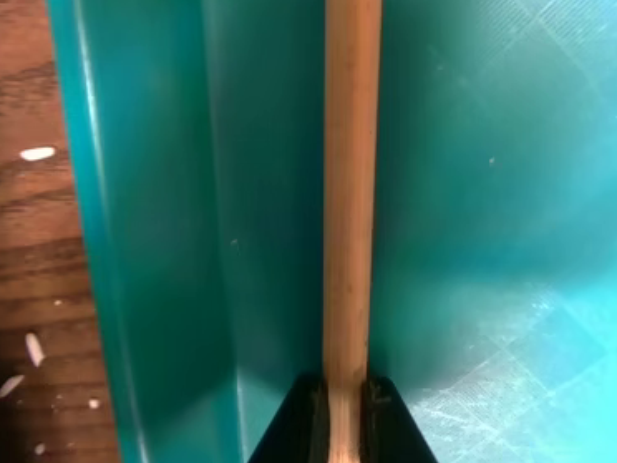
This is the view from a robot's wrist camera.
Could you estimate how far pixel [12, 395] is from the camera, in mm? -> Pixel [12, 395] lies at roughly 110 millimetres from the camera.
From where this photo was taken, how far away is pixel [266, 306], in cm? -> Pixel [266, 306] sits 9.2 centimetres from the camera.
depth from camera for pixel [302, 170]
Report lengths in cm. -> The camera is separated from pixel [302, 170] by 8.3 centimetres.
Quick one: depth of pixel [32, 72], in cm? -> Pixel [32, 72] sits 9.0 centimetres from the camera.
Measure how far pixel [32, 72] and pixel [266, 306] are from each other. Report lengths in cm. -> The 3D distance between pixel [32, 72] and pixel [266, 306] comes to 5.4 centimetres.
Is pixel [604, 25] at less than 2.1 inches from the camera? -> no
